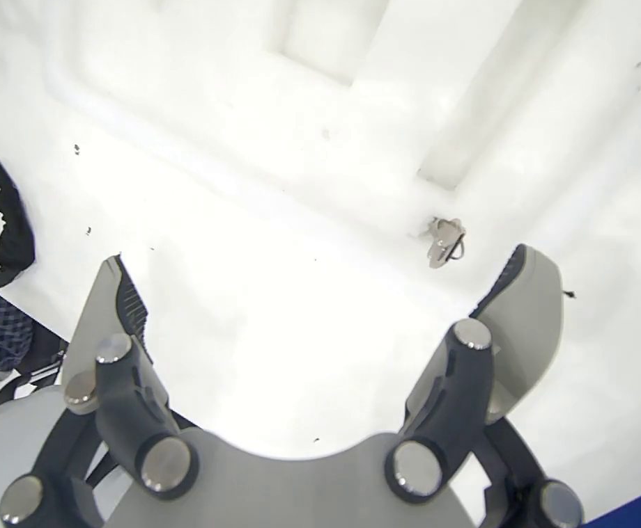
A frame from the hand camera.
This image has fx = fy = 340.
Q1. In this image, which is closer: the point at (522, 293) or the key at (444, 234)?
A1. point at (522, 293)

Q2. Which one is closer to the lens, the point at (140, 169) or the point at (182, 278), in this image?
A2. point at (140, 169)

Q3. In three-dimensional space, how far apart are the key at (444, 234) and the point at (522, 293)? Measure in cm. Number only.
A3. 7.5

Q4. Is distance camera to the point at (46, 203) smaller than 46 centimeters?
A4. Yes

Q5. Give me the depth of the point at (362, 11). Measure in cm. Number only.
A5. 13.1

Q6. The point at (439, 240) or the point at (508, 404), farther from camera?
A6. point at (439, 240)

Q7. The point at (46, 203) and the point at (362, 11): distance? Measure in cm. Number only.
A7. 34.3

